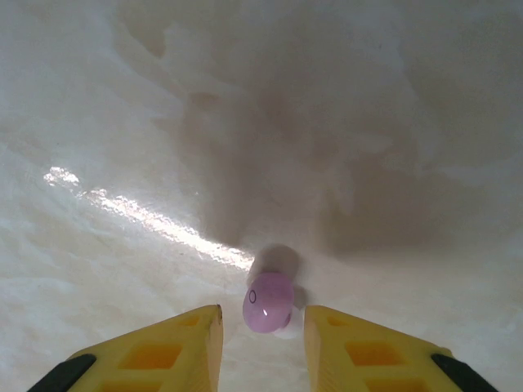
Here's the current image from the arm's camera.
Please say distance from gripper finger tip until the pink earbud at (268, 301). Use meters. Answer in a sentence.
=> The distance from the fingertips to the pink earbud at (268, 301) is 0.008 m.
